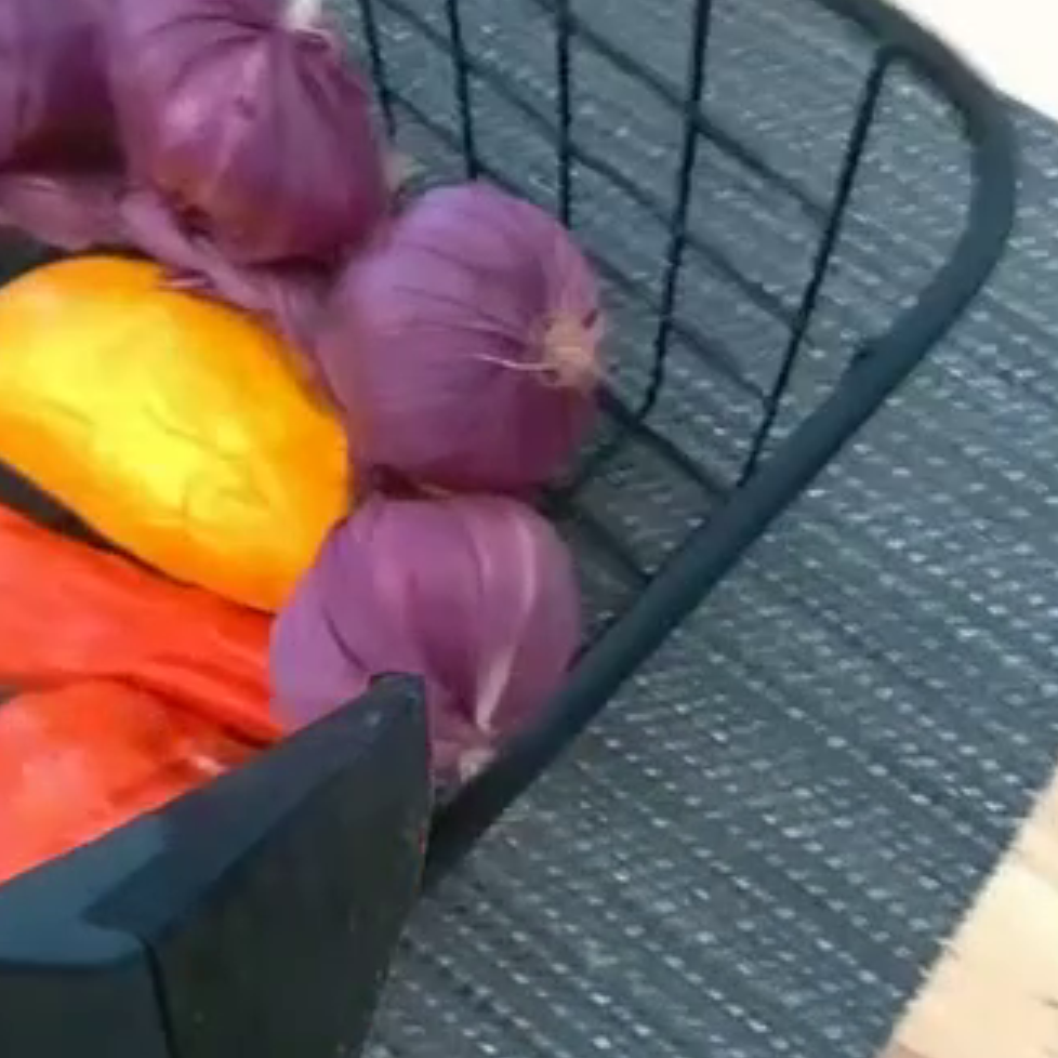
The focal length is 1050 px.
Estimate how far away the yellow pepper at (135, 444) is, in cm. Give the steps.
True span ≈ 4.7 cm
Edge pixels: (86, 520), (226, 309)
Span in pixels = √((226 − 86)² + (520 − 309)²) = 253 px
Depth = focal length × true span ÷ span in pixels = 1050 × 4.7 ÷ 253 = 19.5 cm
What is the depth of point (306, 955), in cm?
7.6
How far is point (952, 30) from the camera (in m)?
0.271
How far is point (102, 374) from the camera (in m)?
0.193
